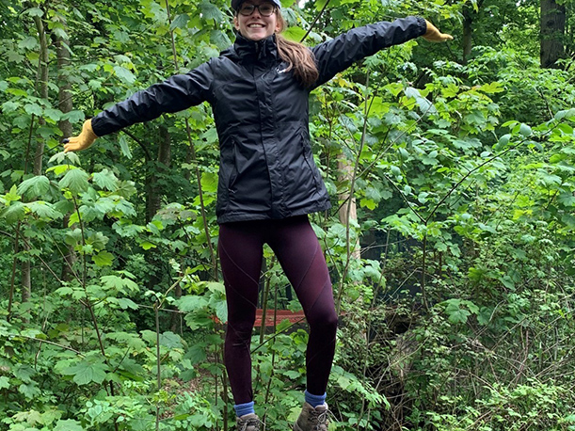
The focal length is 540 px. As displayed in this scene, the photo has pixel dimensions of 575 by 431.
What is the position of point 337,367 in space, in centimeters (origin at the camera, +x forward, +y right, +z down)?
(346, 32, 96)

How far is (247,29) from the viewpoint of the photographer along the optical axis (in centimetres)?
237

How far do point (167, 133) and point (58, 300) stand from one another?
212 inches

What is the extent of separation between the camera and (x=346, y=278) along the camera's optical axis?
3.39 meters

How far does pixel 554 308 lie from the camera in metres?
4.48

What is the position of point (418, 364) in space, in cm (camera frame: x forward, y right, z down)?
(481, 115, 131)

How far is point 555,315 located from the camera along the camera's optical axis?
4.60 metres

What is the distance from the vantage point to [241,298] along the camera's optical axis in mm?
2417

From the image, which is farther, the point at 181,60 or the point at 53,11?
the point at 53,11

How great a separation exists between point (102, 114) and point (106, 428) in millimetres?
1958

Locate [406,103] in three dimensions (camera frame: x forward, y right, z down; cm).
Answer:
(330, 72, -68)

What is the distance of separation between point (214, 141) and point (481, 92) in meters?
2.52

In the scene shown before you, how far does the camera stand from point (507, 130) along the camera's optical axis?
34.1 ft

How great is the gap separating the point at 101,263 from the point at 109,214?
330 millimetres

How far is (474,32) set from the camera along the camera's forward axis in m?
11.5

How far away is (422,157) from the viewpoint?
4823 mm

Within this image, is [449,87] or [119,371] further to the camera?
[449,87]

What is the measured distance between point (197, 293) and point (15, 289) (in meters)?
2.23

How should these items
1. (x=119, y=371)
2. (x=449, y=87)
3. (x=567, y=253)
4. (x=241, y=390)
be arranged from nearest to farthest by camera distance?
(x=241, y=390), (x=119, y=371), (x=449, y=87), (x=567, y=253)

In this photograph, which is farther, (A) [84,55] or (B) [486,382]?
(A) [84,55]

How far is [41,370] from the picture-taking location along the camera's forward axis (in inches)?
144

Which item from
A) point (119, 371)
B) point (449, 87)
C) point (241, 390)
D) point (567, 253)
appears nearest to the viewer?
point (241, 390)

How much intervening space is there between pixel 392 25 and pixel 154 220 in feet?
5.95
